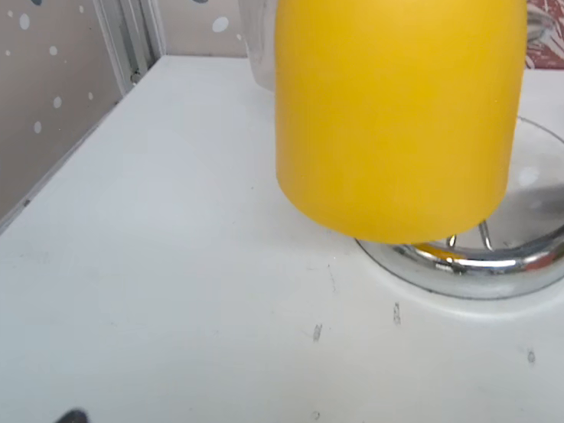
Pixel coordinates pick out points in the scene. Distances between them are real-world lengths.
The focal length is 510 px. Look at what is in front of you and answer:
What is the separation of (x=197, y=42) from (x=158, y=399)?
366mm

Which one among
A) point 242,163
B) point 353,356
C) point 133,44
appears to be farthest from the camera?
point 133,44

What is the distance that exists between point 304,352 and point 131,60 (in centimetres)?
37.7

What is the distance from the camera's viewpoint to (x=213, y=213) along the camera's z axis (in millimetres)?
328

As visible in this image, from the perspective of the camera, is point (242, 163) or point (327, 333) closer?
point (327, 333)

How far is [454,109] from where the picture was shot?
13.2 centimetres

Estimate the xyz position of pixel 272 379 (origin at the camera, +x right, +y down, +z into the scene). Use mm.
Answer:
(-2, 68, 244)

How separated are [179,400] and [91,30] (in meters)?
0.361

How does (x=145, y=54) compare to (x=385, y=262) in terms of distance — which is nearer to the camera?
(x=385, y=262)

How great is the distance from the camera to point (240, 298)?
279 millimetres

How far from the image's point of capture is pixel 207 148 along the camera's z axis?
379 mm

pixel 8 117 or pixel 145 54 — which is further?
pixel 145 54

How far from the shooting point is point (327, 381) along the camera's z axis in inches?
9.46

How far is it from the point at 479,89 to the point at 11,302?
0.264 metres

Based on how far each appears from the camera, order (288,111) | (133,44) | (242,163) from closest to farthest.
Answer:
(288,111), (242,163), (133,44)

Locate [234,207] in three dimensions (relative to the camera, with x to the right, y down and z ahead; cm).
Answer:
(-2.8, -0.4, 33.0)

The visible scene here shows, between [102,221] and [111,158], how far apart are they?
0.064 metres

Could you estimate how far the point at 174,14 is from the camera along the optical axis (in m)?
0.509

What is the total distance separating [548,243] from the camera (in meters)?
0.257

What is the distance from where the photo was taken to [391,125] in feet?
0.443

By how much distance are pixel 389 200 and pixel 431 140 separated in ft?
0.070

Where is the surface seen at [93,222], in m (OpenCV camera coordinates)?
(-0.113, 0.004, 0.335)

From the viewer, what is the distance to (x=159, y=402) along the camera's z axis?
0.801 ft
